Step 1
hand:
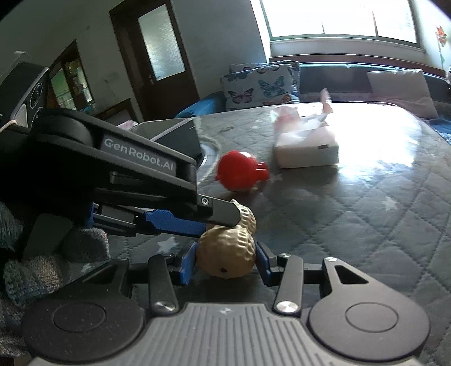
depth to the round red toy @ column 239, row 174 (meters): 0.2
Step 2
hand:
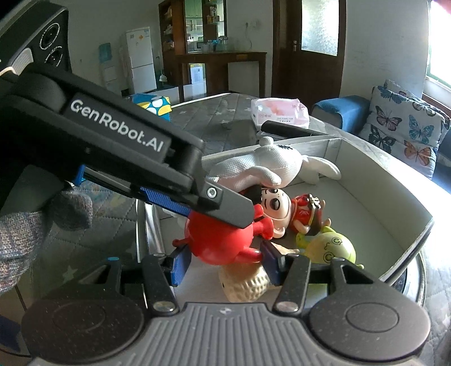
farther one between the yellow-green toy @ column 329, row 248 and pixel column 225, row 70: pixel column 225, row 70
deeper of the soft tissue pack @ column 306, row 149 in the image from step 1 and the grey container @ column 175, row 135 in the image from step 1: grey container
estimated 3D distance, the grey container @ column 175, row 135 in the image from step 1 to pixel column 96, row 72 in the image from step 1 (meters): 2.9
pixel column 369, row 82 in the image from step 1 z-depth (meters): 1.3
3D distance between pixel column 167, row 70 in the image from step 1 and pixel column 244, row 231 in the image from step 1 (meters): 2.7
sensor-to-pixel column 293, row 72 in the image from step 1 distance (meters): 1.4
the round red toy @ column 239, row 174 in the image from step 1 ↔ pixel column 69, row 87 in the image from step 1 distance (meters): 3.9
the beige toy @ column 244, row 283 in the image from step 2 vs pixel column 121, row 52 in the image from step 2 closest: beige toy @ column 244, row 283 in the image from step 2
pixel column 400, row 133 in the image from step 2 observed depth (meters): 1.0
